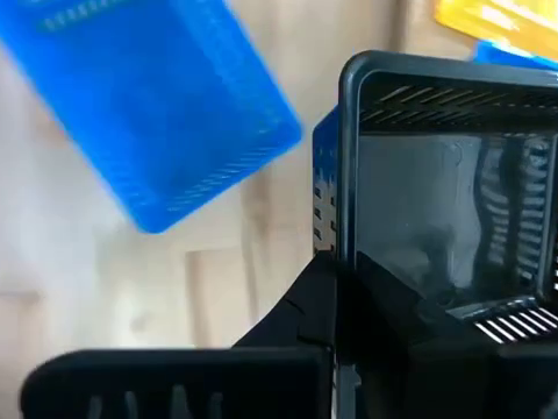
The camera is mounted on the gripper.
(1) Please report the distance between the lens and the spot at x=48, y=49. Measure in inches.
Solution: ~9.8 inches.
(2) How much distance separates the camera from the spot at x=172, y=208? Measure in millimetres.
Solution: ~232 millimetres.
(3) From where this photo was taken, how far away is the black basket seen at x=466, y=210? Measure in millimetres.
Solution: ~174 millimetres.
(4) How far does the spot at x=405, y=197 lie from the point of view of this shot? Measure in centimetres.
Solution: ~16.6 centimetres.
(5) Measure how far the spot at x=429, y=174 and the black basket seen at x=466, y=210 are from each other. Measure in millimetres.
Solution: ~27 millimetres.
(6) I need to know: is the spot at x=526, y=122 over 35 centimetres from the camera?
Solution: No.
